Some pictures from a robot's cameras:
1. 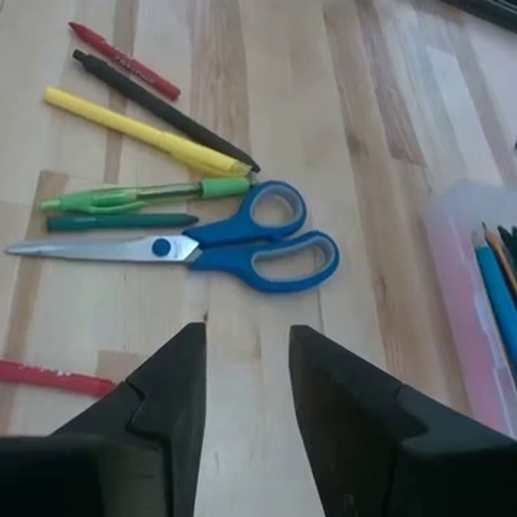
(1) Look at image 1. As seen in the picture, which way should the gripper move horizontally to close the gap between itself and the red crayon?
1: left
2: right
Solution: 1
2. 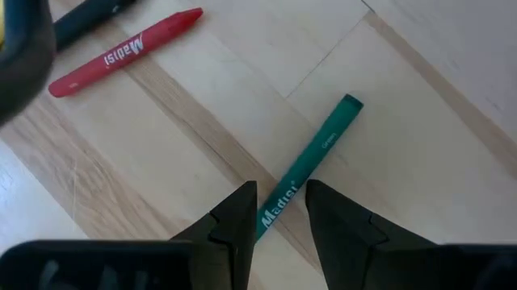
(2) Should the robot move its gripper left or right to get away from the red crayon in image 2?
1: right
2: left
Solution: 1
